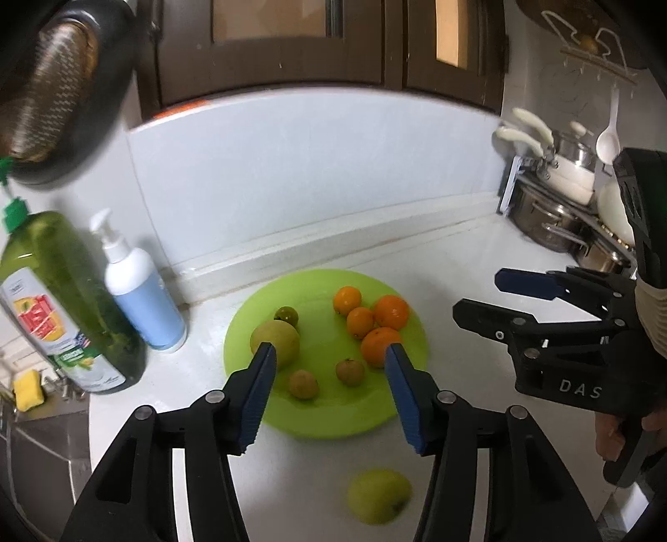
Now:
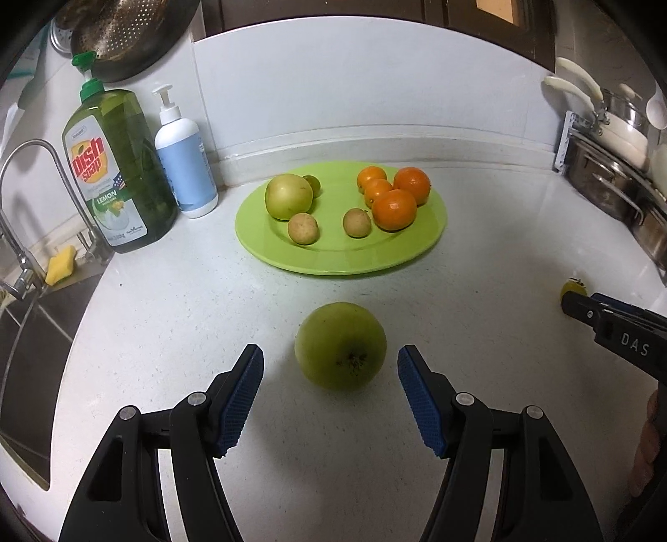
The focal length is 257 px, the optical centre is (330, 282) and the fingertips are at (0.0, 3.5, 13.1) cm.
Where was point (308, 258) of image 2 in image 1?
[315, 417]
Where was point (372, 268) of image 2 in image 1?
[376, 422]
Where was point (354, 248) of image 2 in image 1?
[354, 398]
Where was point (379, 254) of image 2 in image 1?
[379, 403]
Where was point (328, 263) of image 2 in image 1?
[335, 421]
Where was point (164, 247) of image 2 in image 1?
[149, 395]
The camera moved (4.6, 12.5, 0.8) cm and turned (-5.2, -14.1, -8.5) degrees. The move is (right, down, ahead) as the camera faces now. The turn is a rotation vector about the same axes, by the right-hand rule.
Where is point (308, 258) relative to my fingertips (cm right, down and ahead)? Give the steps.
Same point in image 1: (315, 417)
Lens distortion: too large to triangulate
Estimated depth ≈ 20.6 cm
Right of the camera = (x − centre x) × depth ÷ focal length = (308 − 330) × 20.6 ÷ 257 = -1.8 cm
Down from the camera = (y − centre y) × depth ÷ focal length = (258 − 282) × 20.6 ÷ 257 = -1.9 cm
From the fingertips = (right, down, depth) − fingertips = (-1.8, -1.9, 20.6) − (0.0, 3.5, 13.1) = (-1.8, -5.4, 7.5) cm
Is that point where the fingertips would close? no
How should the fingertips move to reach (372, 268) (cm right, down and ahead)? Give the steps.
Same point in image 1: (376, 422)
Lens distortion: too large to triangulate
Estimated depth ≈ 18.7 cm
Right of the camera = (x − centre x) × depth ÷ focal length = (372 − 330) × 18.7 ÷ 257 = 3.1 cm
Down from the camera = (y − centre y) × depth ÷ focal length = (268 − 282) × 18.7 ÷ 257 = -1.0 cm
From the fingertips = (right, down, depth) − fingertips = (3.1, -1.0, 18.7) − (0.0, 3.5, 13.1) = (3.1, -4.5, 5.6) cm
Is that point where the fingertips would close? no
